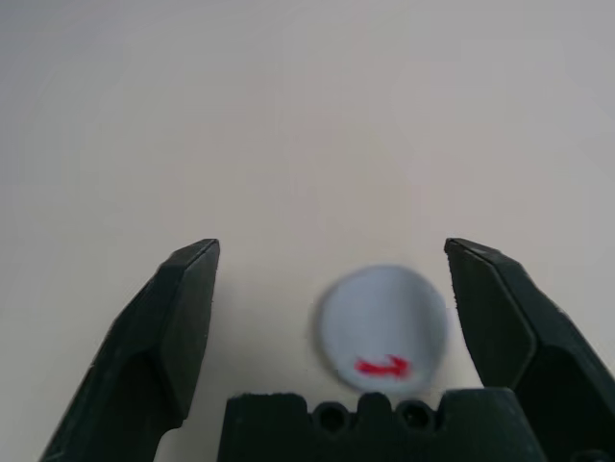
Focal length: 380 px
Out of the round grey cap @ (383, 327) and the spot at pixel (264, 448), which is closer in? The spot at pixel (264, 448).
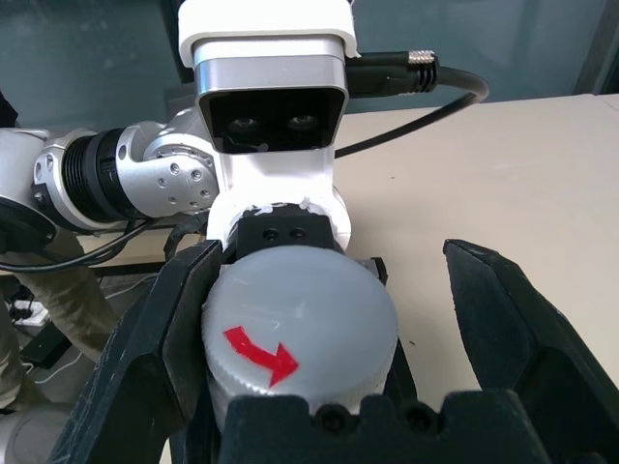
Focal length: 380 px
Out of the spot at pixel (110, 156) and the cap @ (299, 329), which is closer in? The cap @ (299, 329).
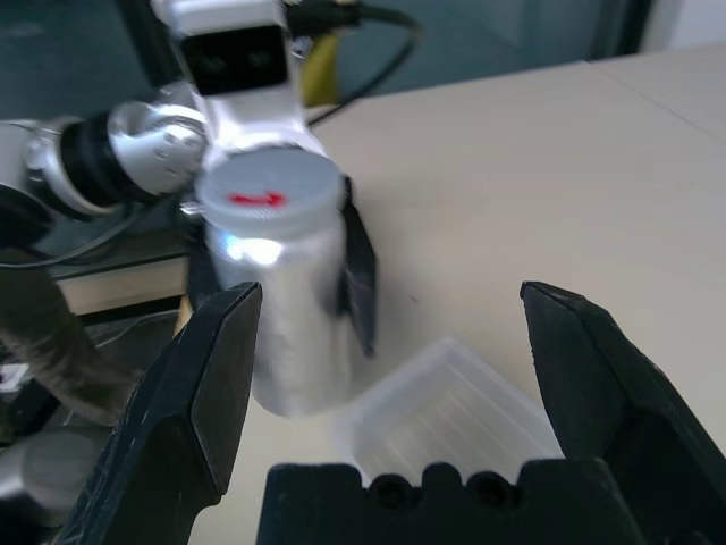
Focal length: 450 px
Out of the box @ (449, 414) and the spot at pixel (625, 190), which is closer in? The box @ (449, 414).
